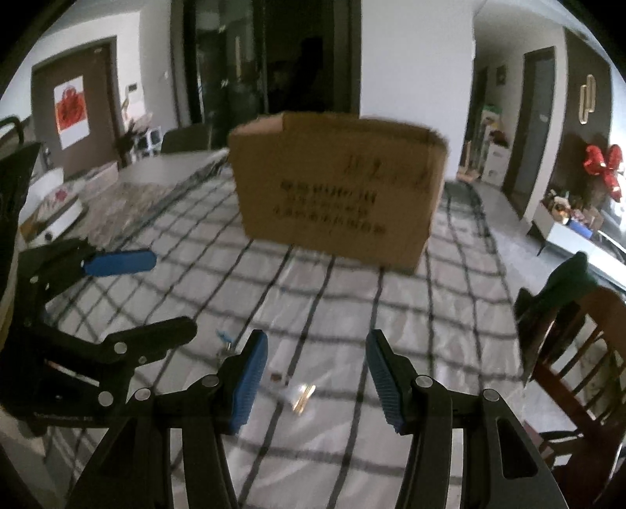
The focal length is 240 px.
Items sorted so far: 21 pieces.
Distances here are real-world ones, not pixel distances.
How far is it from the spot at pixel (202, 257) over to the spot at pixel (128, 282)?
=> About 12.1 cm
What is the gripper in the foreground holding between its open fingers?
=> Nothing
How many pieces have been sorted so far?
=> So far, 21 pieces have been sorted.
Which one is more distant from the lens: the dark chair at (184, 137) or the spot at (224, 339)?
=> The dark chair
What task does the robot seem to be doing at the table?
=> It seems to be getting ready to pick up the small shiny items lying on the checked tablecloth.
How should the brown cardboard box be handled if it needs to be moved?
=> Support it from underneath or on both sides, and avoid squeezing hard enough to crush the cardboard.
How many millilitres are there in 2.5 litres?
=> There are 2,500 millilitres in 2.5 litres.
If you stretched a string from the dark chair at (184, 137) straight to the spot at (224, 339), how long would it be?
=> About 101.0 cm
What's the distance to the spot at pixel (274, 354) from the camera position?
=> About 20.0 cm
